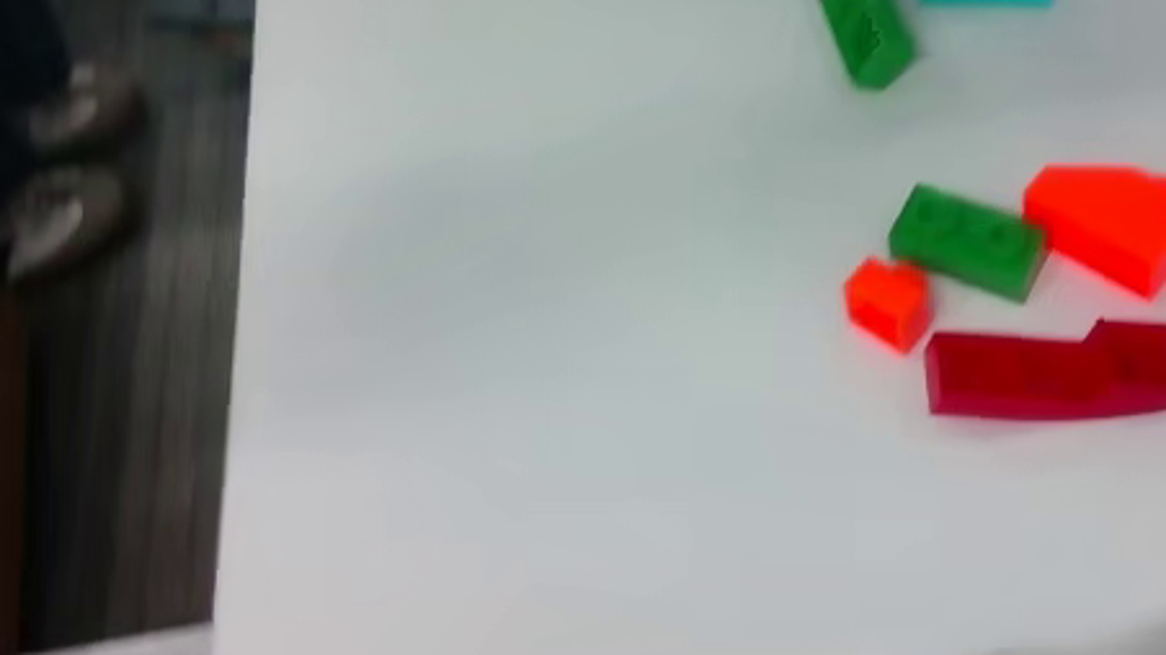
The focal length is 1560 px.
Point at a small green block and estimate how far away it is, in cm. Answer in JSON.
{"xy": [945, 235], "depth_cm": 33.9}
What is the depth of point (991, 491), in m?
0.316
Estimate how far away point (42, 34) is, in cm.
143.3
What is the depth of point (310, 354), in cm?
36.5
